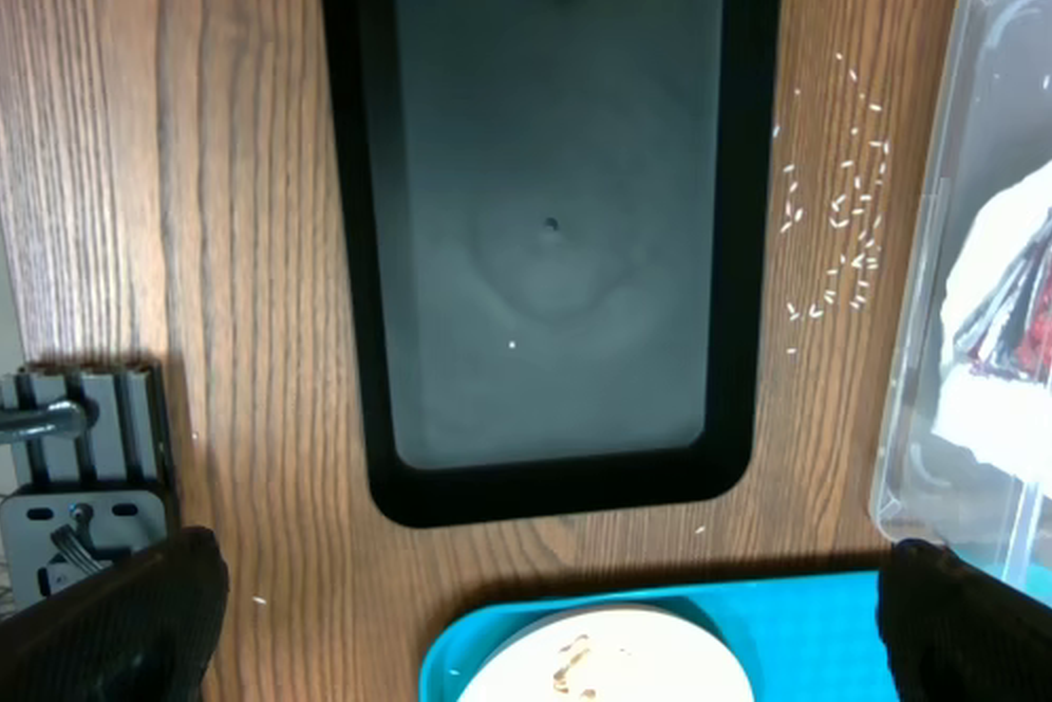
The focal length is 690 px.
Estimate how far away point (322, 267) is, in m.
0.32
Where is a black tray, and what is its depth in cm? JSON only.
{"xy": [550, 70], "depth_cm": 31.6}
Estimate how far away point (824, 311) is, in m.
0.37
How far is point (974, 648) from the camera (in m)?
0.07
